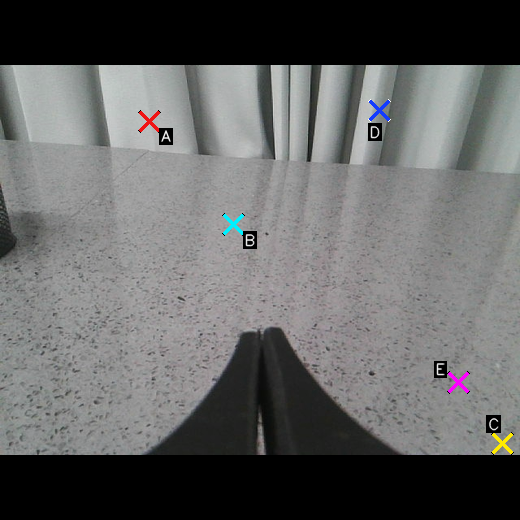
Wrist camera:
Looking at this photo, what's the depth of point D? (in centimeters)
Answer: 59.3
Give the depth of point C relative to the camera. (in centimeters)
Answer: 18.2
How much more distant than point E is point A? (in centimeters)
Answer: 36.5
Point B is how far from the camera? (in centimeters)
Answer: 37.8
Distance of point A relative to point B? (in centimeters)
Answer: 29.2
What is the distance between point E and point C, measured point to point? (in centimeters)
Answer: 3.6
